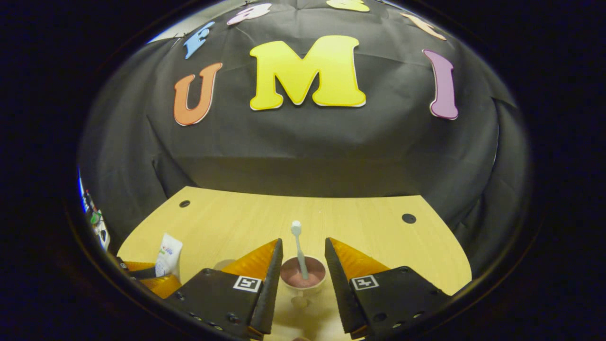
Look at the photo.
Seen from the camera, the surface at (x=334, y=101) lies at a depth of 358 mm.
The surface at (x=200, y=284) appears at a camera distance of 56 mm.
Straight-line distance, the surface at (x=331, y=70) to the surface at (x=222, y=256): 621 mm.
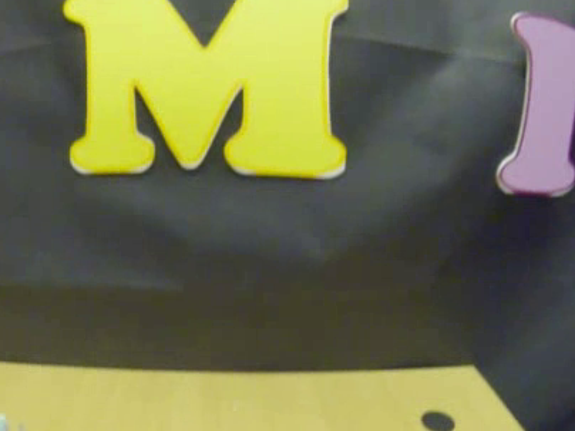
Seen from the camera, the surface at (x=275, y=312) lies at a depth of 647 mm.
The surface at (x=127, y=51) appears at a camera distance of 549 mm.
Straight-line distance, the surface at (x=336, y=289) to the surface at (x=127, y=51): 454 mm.
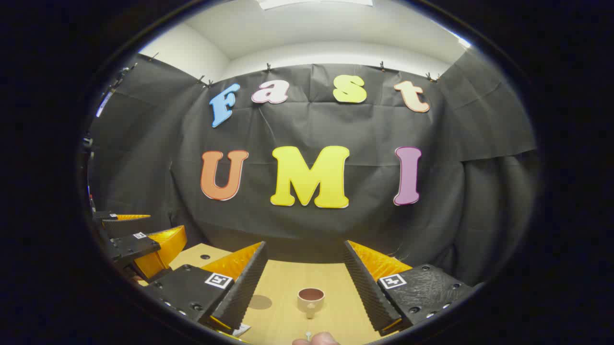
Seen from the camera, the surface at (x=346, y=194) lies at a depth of 667 mm.
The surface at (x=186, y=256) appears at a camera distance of 573 mm.
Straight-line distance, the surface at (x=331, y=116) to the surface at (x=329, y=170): 315 mm.
